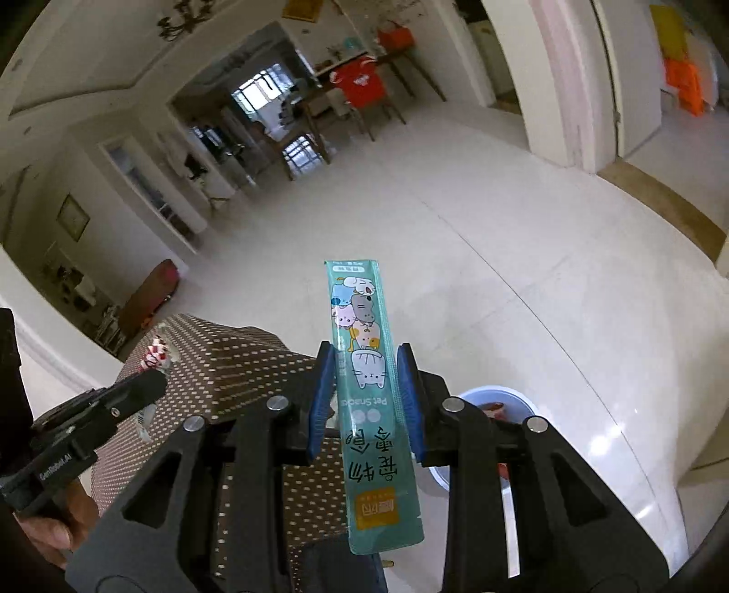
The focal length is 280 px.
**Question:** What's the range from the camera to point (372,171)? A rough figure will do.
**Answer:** 201 cm

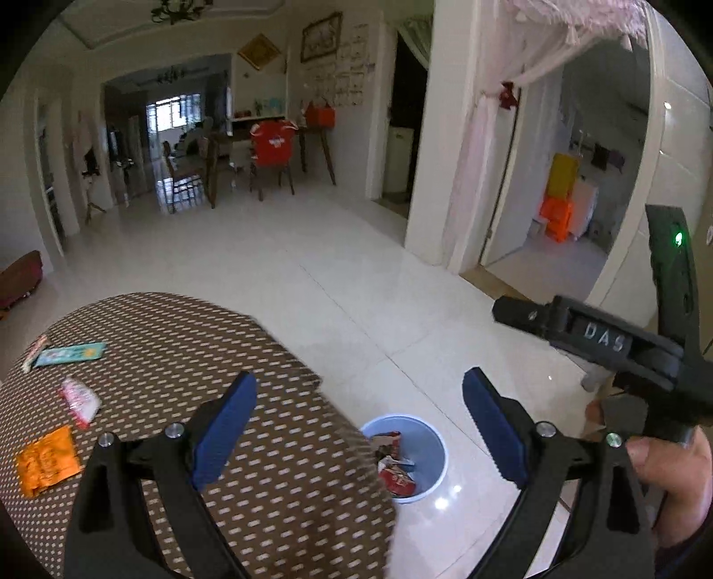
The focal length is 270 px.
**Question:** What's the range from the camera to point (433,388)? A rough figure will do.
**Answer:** 101 cm

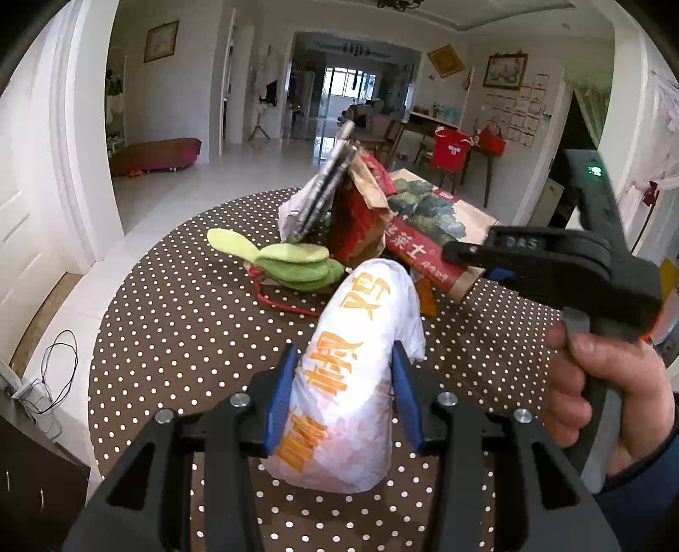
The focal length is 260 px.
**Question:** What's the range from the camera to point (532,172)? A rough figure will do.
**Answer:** 192 cm

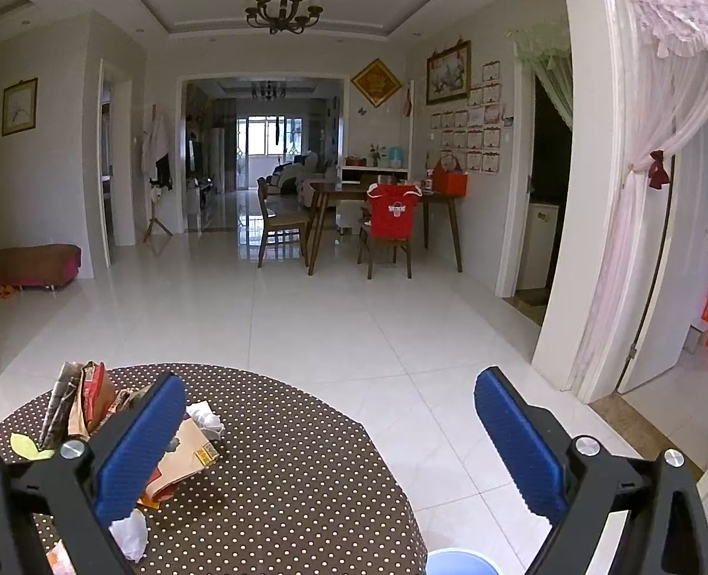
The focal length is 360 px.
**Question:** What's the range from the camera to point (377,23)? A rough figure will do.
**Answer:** 329 cm

